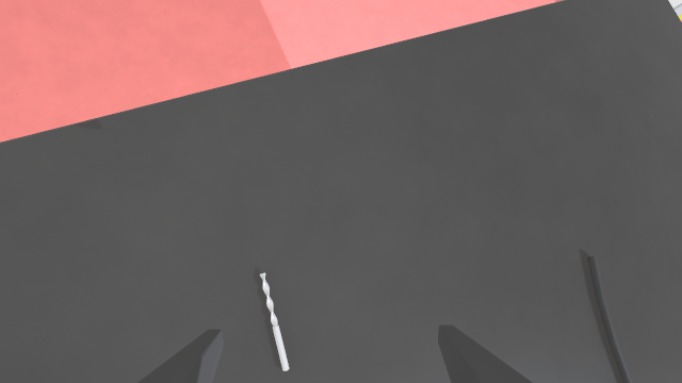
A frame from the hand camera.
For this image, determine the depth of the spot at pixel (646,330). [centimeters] 35.3 centimeters.
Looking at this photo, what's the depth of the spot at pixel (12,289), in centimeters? 22.1 centimeters.
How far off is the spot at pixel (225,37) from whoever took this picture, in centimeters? 107.8 centimeters.
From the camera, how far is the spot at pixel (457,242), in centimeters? 31.7 centimeters.
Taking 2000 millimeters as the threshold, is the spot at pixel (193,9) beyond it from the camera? No.
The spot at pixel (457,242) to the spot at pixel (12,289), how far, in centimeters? 31.2 centimeters.
